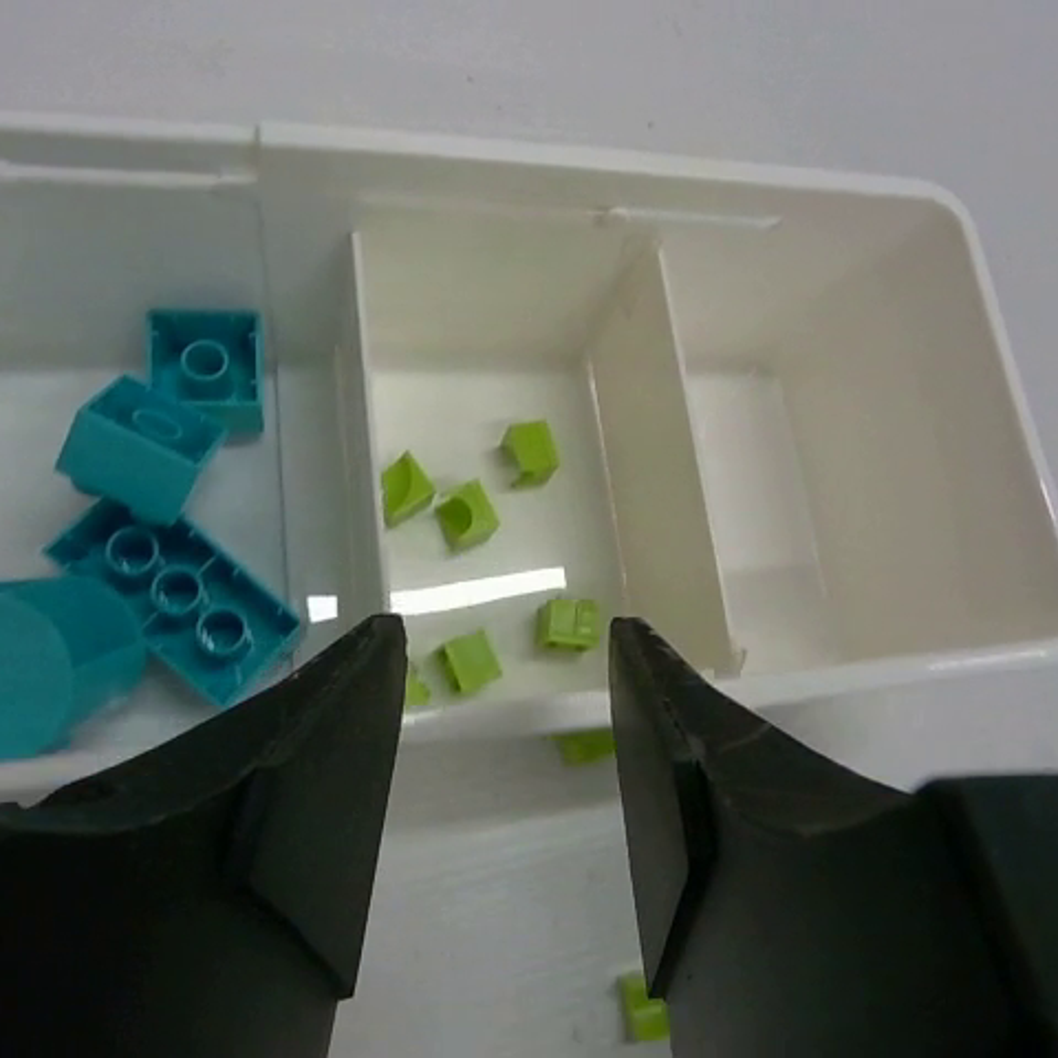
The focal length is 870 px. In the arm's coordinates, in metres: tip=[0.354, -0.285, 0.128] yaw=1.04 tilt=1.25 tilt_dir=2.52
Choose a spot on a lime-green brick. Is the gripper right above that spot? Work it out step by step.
Lime-green brick: at (569, 622)
Where the gripper would land: (429, 728)
Offset right in the picture ≈ 0.040 m
Offset up in the picture ≈ 0.031 m
Picture right, in the arm's axes = (cos(yaw), sin(yaw)) = (cos(1.04), sin(1.04)) = (0.506, 0.862)
Picture up, in the arm's axes = (-sin(yaw), cos(yaw)) = (-0.862, 0.506)
Move = offset right * picture right + offset up * picture up = 0.040 * (0.506, 0.862) + 0.031 * (-0.862, 0.506) = (-0.006, 0.050) m
Goal = tip + move = (0.354, -0.285) + (-0.006, 0.050) = (0.348, -0.235) m
Length of the move = sqrt((-0.006)^2 + 0.050^2) = 0.050 m
Lined up (within 0.02 m)? 0.050 >= 0.02, so no
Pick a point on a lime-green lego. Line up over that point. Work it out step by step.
Lime-green lego: at (466, 516)
Where the gripper would land: (429, 728)
Offset right in the picture ≈ 0.007 m
Offset up in the picture ≈ 0.062 m
Picture right, in the arm's axes = (cos(yaw), sin(yaw)) = (cos(1.04), sin(1.04)) = (0.506, 0.862)
Picture up, in the arm's axes = (-sin(yaw), cos(yaw)) = (-0.862, 0.506)
Move = offset right * picture right + offset up * picture up = 0.007 * (0.506, 0.862) + 0.062 * (-0.862, 0.506) = (-0.050, 0.037) m
Goal = tip + move = (0.354, -0.285) + (-0.050, 0.037) = (0.304, -0.248) m
Length of the move = sqrt((-0.050)^2 + 0.037^2) = 0.062 m
Lined up already (within 0.02 m)? 0.062 >= 0.02, so no
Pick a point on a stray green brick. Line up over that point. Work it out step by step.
Stray green brick: at (470, 662)
Where the gripper would land: (429, 728)
Offset right in the picture ≈ 0.009 m
Offset up in the picture ≈ 0.018 m
Picture right, in the arm's axes = (cos(yaw), sin(yaw)) = (cos(1.04), sin(1.04)) = (0.506, 0.862)
Picture up, in the arm's axes = (-sin(yaw), cos(yaw)) = (-0.862, 0.506)
Move = offset right * picture right + offset up * picture up = 0.009 * (0.506, 0.862) + 0.018 * (-0.862, 0.506) = (-0.011, 0.017) m
Goal = tip + move = (0.354, -0.285) + (-0.011, 0.017) = (0.343, -0.268) m
Length of the move = sqrt((-0.011)^2 + 0.017^2) = 0.02025 m
Lined up already (within 0.02 m)? 0.02025 >= 0.02, so no
